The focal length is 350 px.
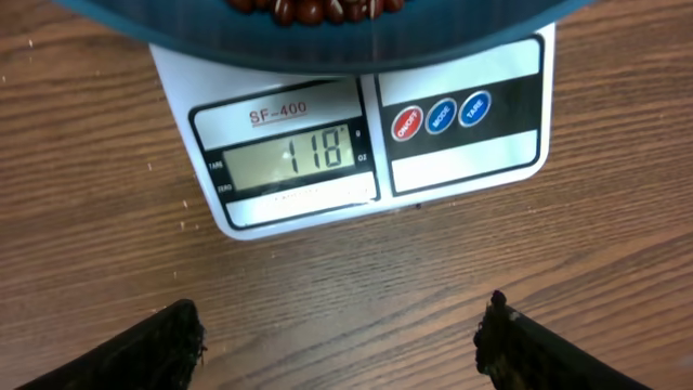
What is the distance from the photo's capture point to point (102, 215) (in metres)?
0.17

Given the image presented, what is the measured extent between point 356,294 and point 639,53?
179mm

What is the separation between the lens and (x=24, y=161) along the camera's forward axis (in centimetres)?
15.6

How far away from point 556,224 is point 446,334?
85 mm

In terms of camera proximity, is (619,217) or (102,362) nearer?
(102,362)

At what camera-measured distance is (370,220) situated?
0.581 feet

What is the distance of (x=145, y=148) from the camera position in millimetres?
159

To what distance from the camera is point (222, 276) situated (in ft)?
0.59

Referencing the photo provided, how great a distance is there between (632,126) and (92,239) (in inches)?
10.68

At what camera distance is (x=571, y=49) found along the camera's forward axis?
6.30 inches

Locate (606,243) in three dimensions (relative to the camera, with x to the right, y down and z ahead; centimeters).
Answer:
(14.2, 2.5, 19.1)

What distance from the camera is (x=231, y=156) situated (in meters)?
0.14

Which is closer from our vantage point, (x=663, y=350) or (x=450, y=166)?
(x=450, y=166)

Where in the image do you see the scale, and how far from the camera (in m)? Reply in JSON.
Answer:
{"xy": [466, 163], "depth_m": 0.155}

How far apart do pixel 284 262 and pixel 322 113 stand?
8.1 centimetres

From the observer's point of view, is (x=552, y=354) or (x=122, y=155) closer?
(x=552, y=354)

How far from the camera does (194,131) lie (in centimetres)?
13.8

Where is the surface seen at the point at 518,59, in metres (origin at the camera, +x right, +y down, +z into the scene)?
(0.068, -0.055, 0.139)
